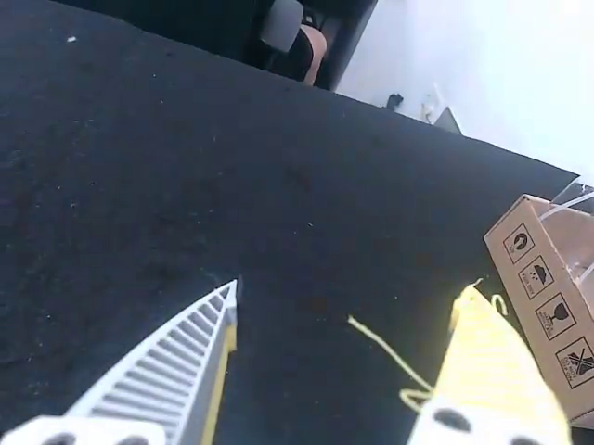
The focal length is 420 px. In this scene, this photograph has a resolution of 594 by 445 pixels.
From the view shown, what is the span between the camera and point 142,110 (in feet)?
1.087

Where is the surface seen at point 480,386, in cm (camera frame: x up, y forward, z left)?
(-3.4, 8.4, -3.9)

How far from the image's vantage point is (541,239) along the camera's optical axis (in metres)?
0.303

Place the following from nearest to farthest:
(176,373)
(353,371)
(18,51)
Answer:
(176,373)
(353,371)
(18,51)

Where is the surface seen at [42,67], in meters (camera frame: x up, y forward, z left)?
(0.118, 0.332, 0.190)

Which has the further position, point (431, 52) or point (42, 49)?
point (431, 52)

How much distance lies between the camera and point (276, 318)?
24.1cm

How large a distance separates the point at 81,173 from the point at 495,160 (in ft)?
1.336

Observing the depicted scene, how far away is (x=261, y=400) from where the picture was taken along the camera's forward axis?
0.207 meters

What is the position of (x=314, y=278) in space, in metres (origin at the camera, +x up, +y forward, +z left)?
(-0.040, 0.271, -0.020)

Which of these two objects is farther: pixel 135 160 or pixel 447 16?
pixel 447 16

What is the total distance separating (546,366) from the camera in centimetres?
27.2

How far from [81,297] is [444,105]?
1.353 m

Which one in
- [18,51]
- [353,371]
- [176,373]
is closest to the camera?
[176,373]

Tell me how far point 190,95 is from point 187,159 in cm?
8.4

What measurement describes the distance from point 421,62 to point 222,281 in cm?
149.0

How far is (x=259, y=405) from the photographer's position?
205mm

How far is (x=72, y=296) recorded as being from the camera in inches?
8.42

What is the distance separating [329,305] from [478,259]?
0.498ft

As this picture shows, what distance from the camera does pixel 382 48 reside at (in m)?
1.595

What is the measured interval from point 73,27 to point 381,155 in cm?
30.5

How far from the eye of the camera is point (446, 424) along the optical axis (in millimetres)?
73

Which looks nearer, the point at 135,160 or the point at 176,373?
the point at 176,373
